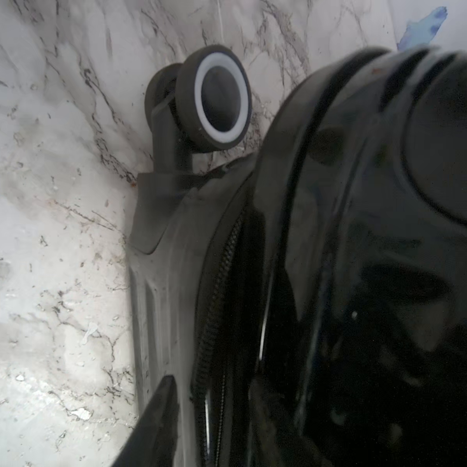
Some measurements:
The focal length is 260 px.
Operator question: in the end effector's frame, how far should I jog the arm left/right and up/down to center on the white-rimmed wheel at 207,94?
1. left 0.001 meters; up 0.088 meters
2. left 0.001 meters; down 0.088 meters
1
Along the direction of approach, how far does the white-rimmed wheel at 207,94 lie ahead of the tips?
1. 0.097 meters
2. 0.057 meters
1
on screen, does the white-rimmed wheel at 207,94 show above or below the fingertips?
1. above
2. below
1
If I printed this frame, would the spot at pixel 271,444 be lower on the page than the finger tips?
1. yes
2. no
1
